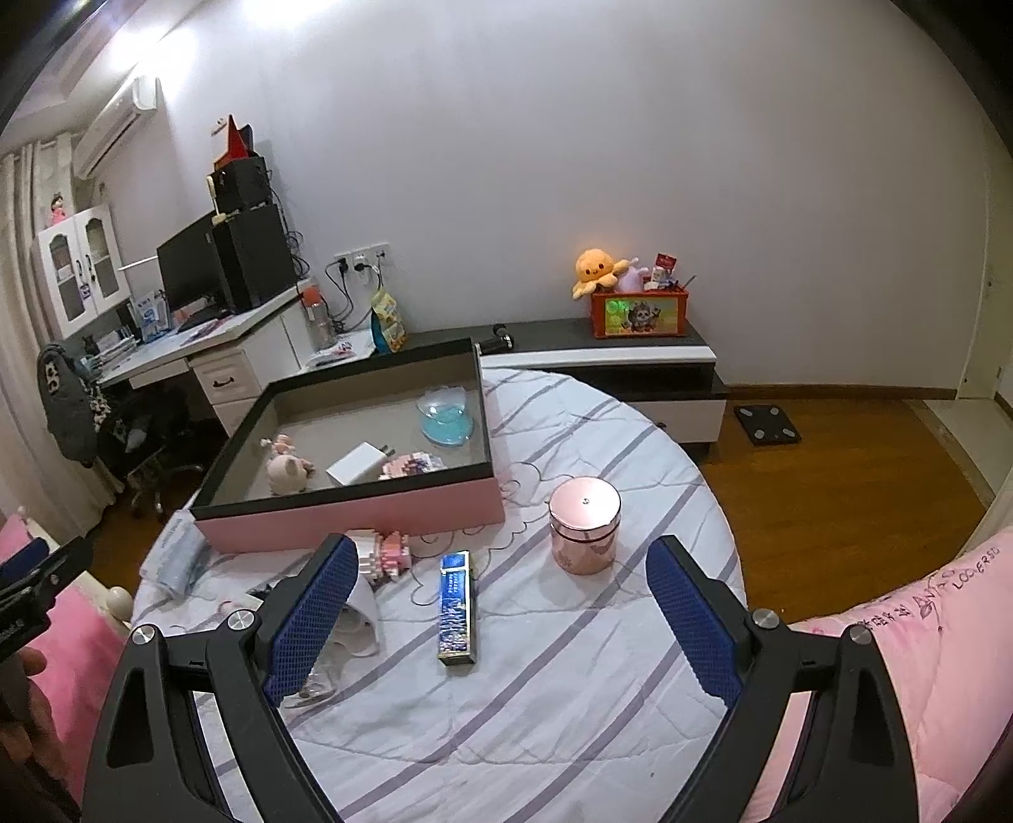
**How wide is the rose-gold lid from the gripper's point of view (centimeters)?**
About 4.3 centimeters

**Depth estimate for the blue narrow carton, please. (in centimeters)**
About 25.0 centimeters

**So how far away from us is the rose-gold lid in this picture (centimeters)?**
About 23.3 centimeters

